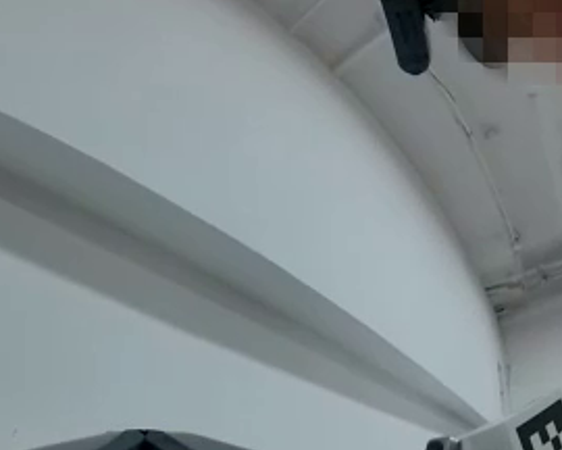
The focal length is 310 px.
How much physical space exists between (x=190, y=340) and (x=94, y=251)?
0.265 meters

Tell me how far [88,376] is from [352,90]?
2107 millimetres

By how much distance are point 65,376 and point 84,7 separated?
0.816 metres

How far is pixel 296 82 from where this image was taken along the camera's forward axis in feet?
4.283

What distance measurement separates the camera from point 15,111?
349mm

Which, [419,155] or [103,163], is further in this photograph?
[419,155]

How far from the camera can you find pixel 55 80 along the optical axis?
43.2 cm

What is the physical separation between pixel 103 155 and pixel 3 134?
17.1cm

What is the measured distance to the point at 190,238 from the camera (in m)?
0.589

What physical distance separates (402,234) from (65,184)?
4.412 ft

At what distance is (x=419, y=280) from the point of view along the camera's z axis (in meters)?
1.414

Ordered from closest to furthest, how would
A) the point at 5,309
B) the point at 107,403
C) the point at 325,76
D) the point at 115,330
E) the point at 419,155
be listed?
1. the point at 5,309
2. the point at 107,403
3. the point at 115,330
4. the point at 325,76
5. the point at 419,155

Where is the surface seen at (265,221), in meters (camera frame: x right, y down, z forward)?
(-0.032, -0.007, 0.683)

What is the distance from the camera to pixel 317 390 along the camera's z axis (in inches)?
32.83

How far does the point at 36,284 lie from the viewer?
396 mm

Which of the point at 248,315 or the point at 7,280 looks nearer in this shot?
the point at 7,280

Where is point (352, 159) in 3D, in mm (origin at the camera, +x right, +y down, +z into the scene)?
(288, -259, 1348)

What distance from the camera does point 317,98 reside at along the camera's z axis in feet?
4.575

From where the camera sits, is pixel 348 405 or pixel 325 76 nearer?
pixel 348 405

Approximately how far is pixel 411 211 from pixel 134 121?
1.557 metres

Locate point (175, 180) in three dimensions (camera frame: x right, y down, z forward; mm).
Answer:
(-177, -83, 535)

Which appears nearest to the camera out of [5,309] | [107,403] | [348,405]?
[5,309]

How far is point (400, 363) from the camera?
1074 millimetres
